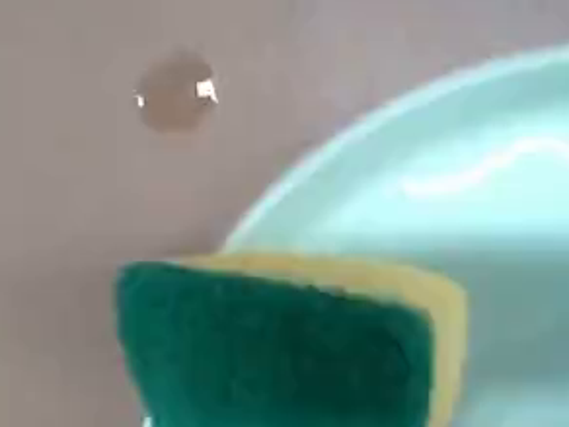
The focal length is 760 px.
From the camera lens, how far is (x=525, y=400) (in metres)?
0.145

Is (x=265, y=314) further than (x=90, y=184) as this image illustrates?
No

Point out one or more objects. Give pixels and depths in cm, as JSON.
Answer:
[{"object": "small rectangular sponge", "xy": [297, 394], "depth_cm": 10.8}]

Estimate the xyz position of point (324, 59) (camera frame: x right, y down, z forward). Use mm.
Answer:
(9, -31, 159)

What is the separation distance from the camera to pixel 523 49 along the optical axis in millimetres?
148

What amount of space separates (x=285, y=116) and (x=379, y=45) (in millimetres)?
24

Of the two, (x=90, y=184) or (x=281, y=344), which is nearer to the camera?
(x=281, y=344)

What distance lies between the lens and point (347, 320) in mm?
106

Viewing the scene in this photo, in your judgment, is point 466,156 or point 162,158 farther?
point 162,158

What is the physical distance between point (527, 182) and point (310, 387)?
0.209 feet

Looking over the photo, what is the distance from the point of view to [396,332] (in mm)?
105

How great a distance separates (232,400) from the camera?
0.110 m

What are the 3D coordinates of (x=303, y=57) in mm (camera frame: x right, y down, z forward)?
(4, -32, 160)

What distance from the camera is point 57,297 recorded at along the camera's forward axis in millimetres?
178

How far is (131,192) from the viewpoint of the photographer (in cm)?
17.2

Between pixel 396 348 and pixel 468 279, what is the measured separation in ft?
0.156

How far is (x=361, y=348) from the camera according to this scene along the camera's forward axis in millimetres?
106
